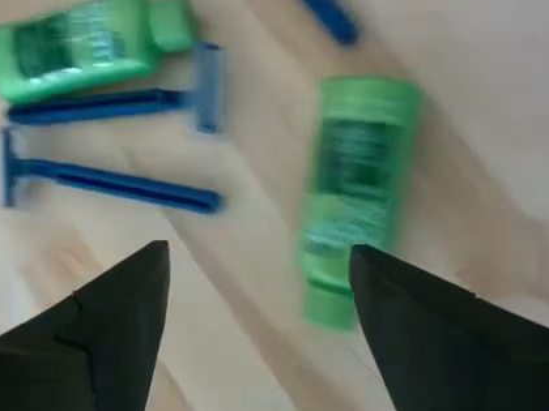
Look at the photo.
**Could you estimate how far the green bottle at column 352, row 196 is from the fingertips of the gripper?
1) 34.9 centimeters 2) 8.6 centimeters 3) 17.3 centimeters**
2

